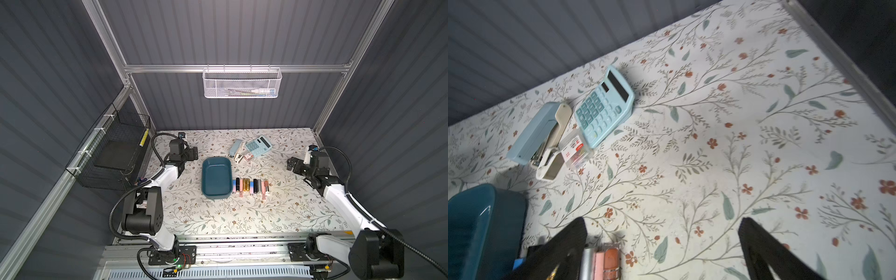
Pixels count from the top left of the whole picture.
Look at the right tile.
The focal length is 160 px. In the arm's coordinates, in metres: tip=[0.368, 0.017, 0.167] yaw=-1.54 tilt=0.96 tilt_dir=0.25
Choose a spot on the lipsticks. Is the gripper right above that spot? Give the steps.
Lipsticks: pixel (603, 263)
Spot straight below the gripper: (697, 224)
Error right in the image ~ -0.142 m
Error up in the image ~ -0.050 m
Image right, in the arm's axes = (cos(yaw), sin(yaw)) = (cos(-1.54), sin(-1.54)) = (0.031, -1.000)
Image up, in the arm's axes = (-sin(yaw), cos(yaw)) = (1.000, 0.031)
Move = error right * image right + error up * image up = -0.142 * (0.031, -1.000) + (-0.050) * (1.000, 0.031) = (-0.054, 0.140) m
Goal = tip + move = (0.368, 0.017) + (-0.054, 0.140) = (0.314, 0.157) m
Length of the move = sqrt((-0.054)**2 + 0.140**2) = 0.150 m
Lined up (within 0.02 m)? 0.150 >= 0.02, so no
